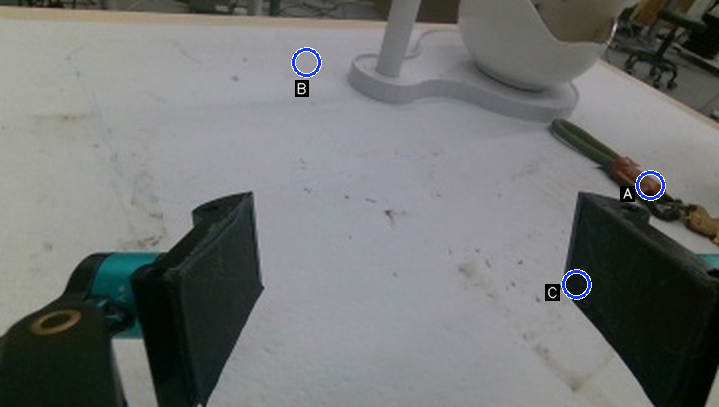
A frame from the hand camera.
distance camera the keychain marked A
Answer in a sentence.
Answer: That's 12.3 in.
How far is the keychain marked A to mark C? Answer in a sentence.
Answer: It's about 10.6 in.
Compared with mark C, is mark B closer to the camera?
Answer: no
